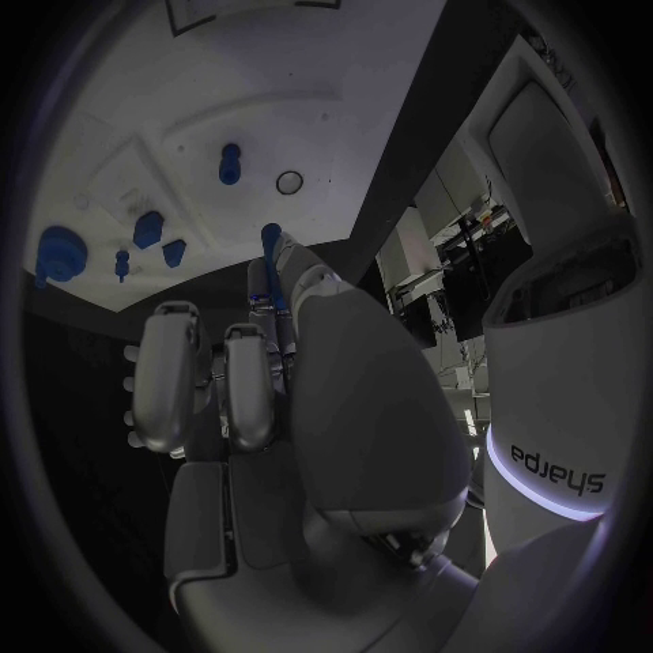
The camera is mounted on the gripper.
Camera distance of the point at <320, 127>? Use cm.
9.6 cm
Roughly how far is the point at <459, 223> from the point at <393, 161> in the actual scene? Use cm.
85.3 cm
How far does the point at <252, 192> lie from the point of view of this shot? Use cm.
12.6 cm
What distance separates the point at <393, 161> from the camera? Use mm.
140 mm
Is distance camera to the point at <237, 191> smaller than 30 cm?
yes
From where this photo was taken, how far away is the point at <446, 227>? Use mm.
723 mm
